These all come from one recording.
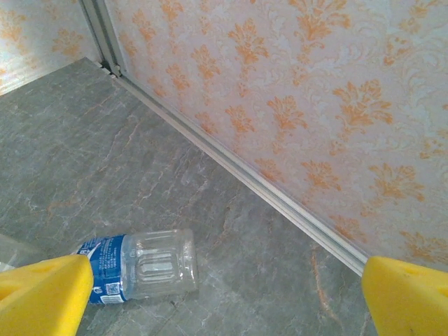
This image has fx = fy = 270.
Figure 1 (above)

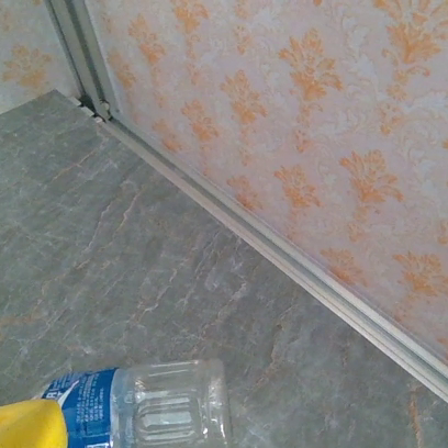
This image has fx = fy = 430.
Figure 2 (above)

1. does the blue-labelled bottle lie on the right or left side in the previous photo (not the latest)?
Left.
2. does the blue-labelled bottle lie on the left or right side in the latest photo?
Left.
